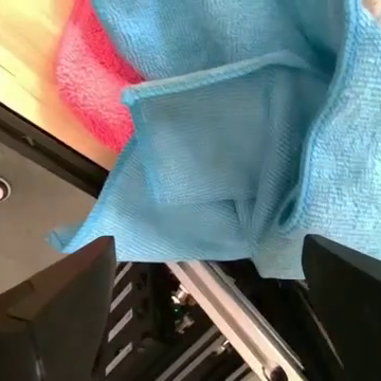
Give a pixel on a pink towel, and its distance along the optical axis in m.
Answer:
[85, 74], 0.195 m

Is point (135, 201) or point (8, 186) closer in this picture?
point (135, 201)

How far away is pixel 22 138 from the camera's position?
0.218m

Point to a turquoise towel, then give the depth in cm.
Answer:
[259,138], 18.2 cm

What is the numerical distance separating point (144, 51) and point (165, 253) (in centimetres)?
12.1

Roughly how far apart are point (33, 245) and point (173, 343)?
40.38 inches

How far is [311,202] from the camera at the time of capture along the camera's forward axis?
0.501 feet

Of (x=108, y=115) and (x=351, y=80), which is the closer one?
(x=351, y=80)

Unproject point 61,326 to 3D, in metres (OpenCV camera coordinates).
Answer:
(-0.026, 0.027, 0.068)

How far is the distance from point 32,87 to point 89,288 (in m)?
0.163

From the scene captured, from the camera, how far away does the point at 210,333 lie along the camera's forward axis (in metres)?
0.299

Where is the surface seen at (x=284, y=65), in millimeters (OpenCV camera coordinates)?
(43, -58, 159)

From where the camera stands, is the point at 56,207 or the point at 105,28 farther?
the point at 56,207

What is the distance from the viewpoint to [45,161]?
8.87 inches

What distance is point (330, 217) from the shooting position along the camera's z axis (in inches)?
6.10

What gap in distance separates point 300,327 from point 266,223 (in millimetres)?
88

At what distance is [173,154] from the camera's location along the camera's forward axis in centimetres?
18.0

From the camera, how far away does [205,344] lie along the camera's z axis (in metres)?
0.305

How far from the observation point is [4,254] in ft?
3.923
